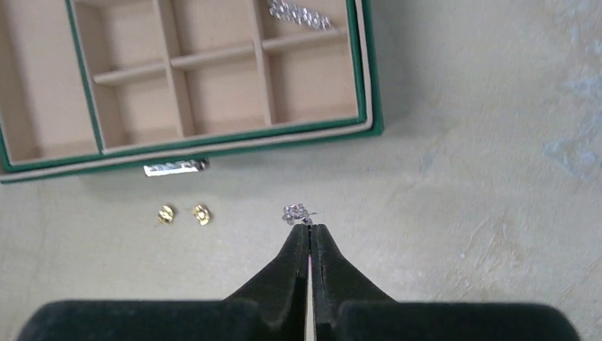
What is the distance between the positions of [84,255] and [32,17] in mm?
170

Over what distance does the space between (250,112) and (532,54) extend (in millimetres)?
163

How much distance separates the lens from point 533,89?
0.729ft

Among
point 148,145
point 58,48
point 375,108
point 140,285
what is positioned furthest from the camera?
point 140,285

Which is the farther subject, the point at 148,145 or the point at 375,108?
the point at 148,145

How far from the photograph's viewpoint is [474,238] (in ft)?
0.785

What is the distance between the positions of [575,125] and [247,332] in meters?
0.250

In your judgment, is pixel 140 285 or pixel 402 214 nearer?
pixel 402 214

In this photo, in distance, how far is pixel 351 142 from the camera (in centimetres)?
24.9

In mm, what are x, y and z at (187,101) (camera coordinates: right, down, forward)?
(-62, -38, 220)

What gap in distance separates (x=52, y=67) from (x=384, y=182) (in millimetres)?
214

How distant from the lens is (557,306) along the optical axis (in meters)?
0.233

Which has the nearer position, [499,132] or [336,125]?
[336,125]

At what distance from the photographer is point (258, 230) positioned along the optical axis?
27.0cm

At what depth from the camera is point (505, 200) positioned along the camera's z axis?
9.16 inches

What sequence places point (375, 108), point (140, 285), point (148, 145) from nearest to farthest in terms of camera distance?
point (375, 108) → point (148, 145) → point (140, 285)

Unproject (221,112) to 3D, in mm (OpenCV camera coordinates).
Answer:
(-44, -32, 221)

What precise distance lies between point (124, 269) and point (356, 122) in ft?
0.716

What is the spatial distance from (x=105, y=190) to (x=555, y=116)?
0.996ft

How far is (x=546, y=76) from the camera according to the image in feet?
0.722

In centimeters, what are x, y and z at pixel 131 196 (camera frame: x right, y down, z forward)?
(-12.3, 1.9, 28.8)

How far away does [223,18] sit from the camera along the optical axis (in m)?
0.213

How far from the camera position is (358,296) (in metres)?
0.079
